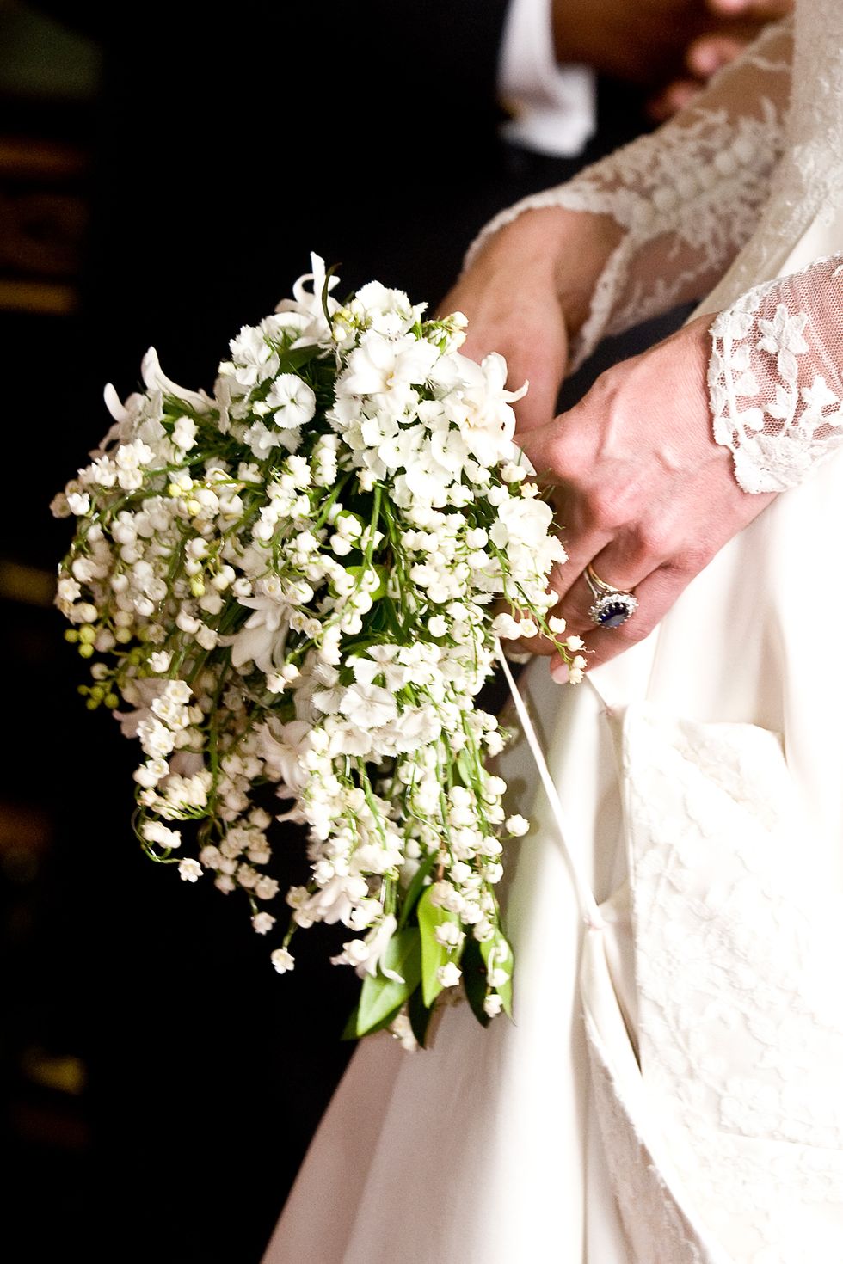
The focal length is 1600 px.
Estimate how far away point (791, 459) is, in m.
0.615
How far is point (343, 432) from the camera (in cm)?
56.3
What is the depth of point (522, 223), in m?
0.809
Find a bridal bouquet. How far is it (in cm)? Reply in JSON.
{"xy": [325, 629], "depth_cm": 55.2}
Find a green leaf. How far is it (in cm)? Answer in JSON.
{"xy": [433, 944], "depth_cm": 66.0}
